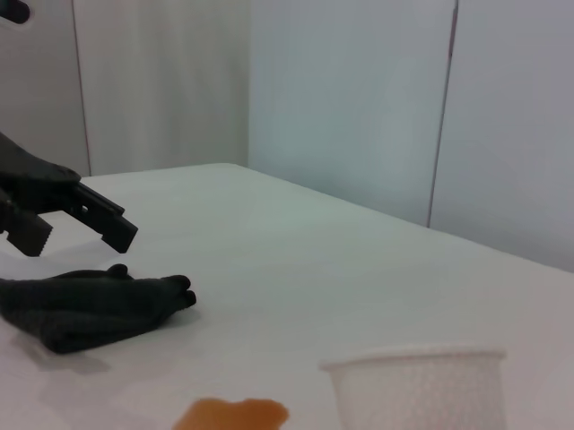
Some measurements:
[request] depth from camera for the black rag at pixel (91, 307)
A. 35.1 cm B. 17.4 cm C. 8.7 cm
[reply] A
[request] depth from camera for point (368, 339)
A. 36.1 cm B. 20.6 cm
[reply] A
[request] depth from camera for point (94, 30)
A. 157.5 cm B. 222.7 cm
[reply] A
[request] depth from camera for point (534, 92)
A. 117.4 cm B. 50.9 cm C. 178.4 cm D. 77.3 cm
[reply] B
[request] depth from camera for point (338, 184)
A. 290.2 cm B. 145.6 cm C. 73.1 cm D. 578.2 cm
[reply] C
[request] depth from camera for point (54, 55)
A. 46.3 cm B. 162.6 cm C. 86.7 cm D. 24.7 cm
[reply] B
